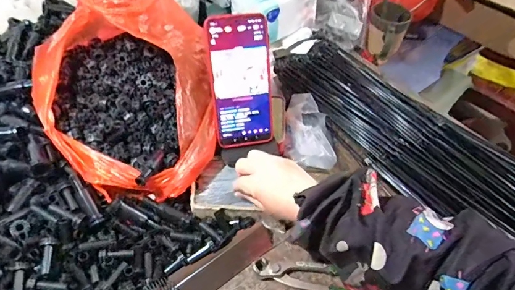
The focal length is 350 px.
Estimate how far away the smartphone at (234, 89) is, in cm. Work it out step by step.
Edges: (234, 14), (249, 145)
True span across the view ≈ 17.0 cm
Span in pixels = √((249 − 234)² + (145 − 14)²) = 132 px
Distance = focal length × true span ÷ span in pixels = 350 × 17.0 ÷ 132 = 45.1 cm
